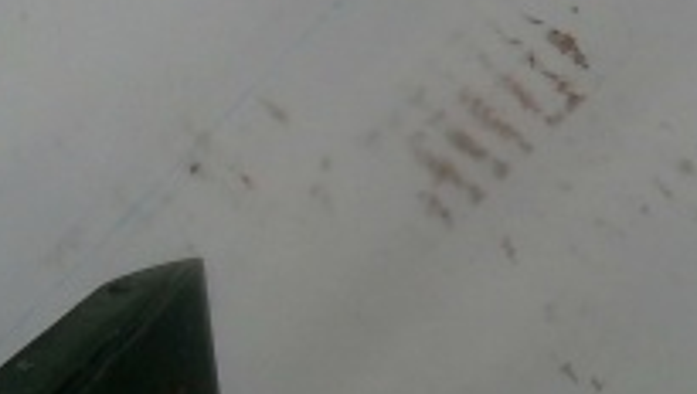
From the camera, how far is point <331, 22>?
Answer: 9.8in
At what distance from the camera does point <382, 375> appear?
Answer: 9.6in
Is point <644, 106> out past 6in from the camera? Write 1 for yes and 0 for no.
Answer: 1
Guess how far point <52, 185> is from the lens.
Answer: 9.9in
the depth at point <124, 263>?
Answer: 9.9in
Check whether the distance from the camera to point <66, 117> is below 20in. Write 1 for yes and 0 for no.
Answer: 1
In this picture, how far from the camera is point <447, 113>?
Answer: 9.7in
